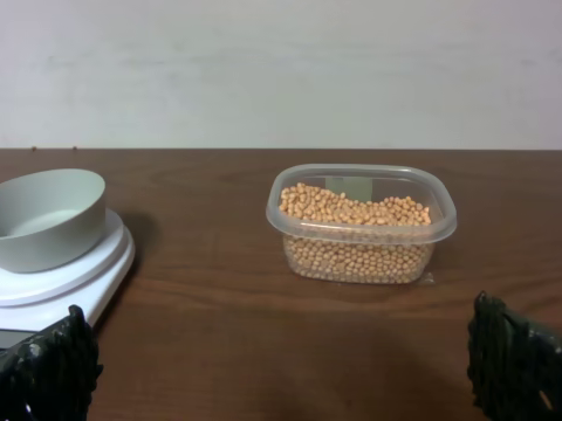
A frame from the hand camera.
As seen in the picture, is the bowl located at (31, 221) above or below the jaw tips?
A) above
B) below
A) above
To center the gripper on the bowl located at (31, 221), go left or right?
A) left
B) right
A) left
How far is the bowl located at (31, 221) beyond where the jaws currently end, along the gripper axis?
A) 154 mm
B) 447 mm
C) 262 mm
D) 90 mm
C) 262 mm
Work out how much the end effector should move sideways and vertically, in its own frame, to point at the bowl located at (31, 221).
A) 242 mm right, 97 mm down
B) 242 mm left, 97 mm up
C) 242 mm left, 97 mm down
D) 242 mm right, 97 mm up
C) 242 mm left, 97 mm down
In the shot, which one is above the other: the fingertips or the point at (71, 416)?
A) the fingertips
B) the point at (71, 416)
A) the fingertips
